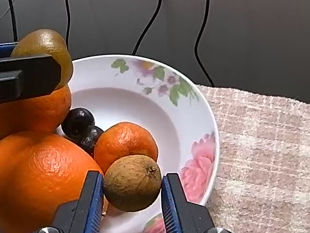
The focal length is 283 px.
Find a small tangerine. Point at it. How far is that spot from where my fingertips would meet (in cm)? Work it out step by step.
Where the fingertips would meet: at (132, 187), depth ≈ 12.9 cm
Small tangerine: at (125, 143), depth ≈ 15.8 cm
Forward = object depth - fingertip depth = 15.8 - 12.9 = 2.9 cm
Right of the fingertips ≈ -0.3 cm
Down from the fingertips ≈ -1.8 cm
Total distance = √(forward² + right² + down²) = √(2.9² + (-0.3)² + (-1.8)²) = 3.4 cm
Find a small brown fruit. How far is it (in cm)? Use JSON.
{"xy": [131, 181], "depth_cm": 11.2}
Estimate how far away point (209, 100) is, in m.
0.223
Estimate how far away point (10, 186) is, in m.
0.121
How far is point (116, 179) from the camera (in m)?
0.113
